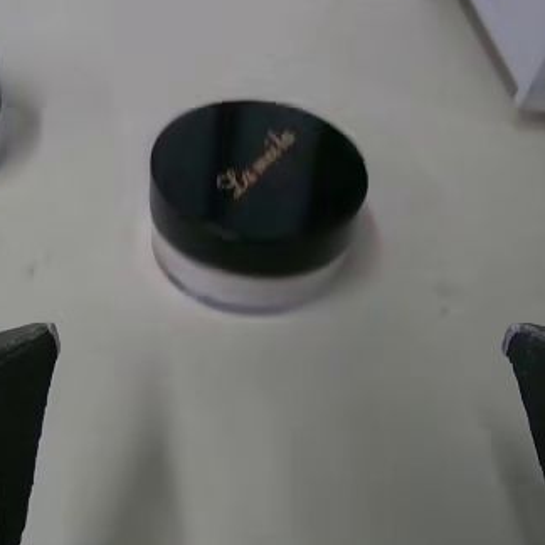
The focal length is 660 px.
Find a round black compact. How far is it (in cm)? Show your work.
Position in the image: (258, 182)
Edges: (152, 206), (360, 206)
Apparent size = 360 - 152 = 208 px
Physical size: about 5.0 cm
Distance = focal length * physical size / apparent size = 660 * 5.0 / 208 = 15.9 cm
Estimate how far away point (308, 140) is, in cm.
17.0
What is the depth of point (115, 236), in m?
0.18
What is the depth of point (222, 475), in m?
0.14
